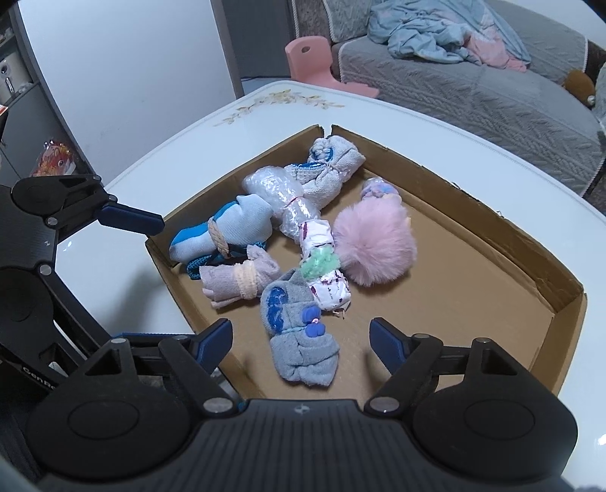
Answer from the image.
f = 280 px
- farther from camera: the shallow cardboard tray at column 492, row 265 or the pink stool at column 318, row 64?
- The pink stool
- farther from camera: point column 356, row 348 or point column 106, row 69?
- Point column 106, row 69
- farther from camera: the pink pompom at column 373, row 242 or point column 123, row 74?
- Point column 123, row 74
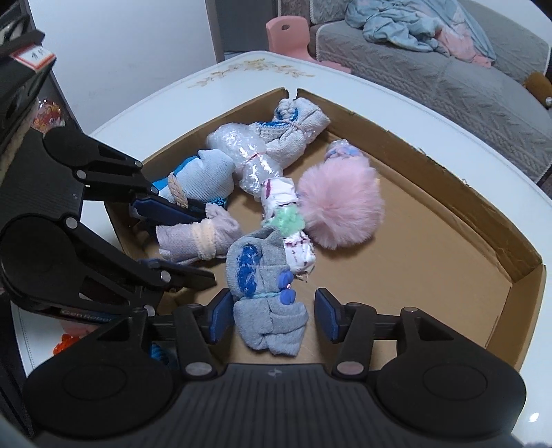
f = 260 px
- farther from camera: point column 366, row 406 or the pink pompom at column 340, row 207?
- The pink pompom at column 340, row 207
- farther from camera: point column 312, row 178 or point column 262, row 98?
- Point column 262, row 98
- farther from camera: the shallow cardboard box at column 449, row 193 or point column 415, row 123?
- Point column 415, row 123
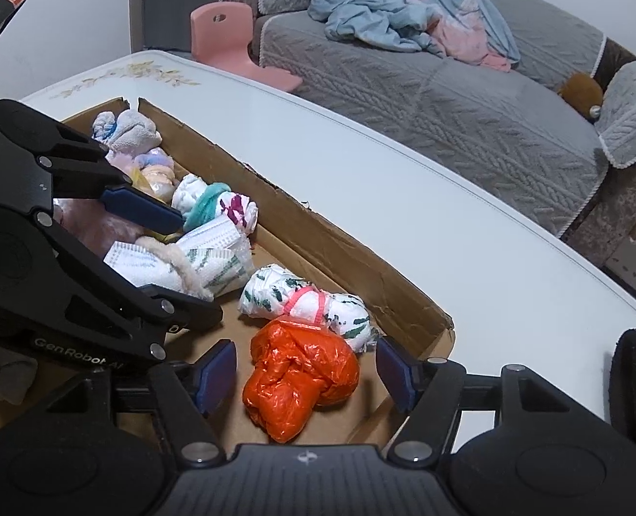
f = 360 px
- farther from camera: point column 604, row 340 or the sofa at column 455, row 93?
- The sofa at column 455, row 93
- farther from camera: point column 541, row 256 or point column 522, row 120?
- Point column 522, row 120
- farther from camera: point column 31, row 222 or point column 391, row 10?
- Point column 391, row 10
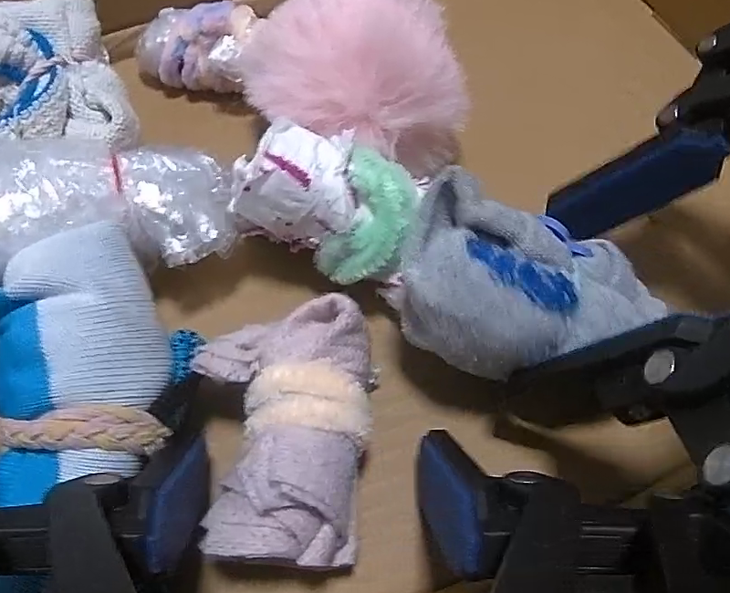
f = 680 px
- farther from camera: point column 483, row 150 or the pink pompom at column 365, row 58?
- Point column 483, row 150
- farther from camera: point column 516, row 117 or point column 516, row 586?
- Point column 516, row 117
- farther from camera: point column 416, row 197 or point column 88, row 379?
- Point column 416, row 197
